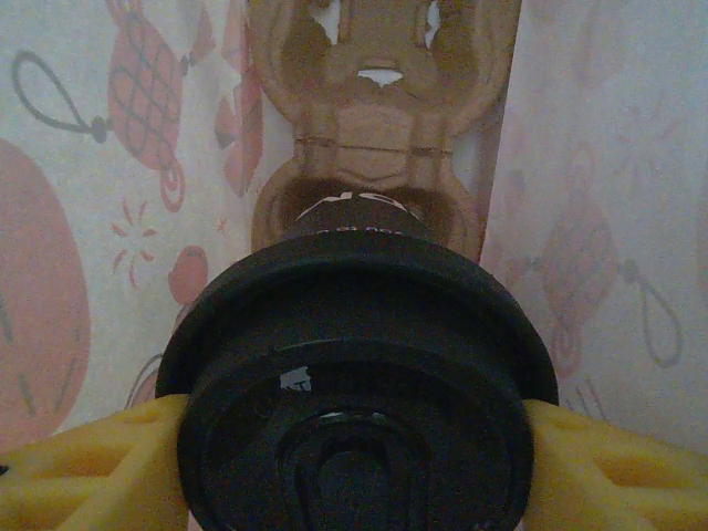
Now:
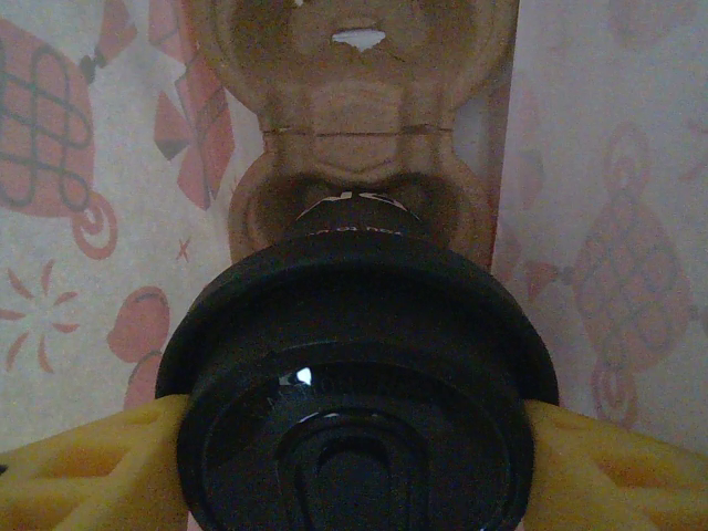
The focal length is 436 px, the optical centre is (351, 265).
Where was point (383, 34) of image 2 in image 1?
[400, 75]
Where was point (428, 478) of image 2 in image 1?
moved
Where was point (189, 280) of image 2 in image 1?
[223, 252]
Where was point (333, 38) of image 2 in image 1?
[359, 73]
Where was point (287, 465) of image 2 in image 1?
moved
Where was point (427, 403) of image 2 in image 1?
moved
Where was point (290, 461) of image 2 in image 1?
moved
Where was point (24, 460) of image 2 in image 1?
on the gripper
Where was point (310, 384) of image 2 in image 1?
moved
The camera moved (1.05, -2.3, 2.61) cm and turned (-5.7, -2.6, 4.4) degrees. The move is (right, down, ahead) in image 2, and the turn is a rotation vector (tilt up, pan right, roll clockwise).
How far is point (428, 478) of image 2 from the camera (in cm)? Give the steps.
Same point in image 1: it moved, so can't triangulate
Depth ≈ 7.9 cm
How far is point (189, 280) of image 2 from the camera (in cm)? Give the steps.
Same point in image 1: (223, 252)
Lens distortion: small
Without the rotation = (223, 252) rotated by (5.7, 2.6, -4.4) degrees = (241, 218)
Disparity in y = 218 - 280 = -62 px
Pixels from centre = 218 - 265 = -47 px
Depth = (focal length · move down - pixels from centre · move ahead) / disparity = (436 · (-2.3) - (-47) · 2.61) / (-62) = (-1002.8 - (-122.67)) / (-62) = -880.13 / (-62) = 14.2 cm
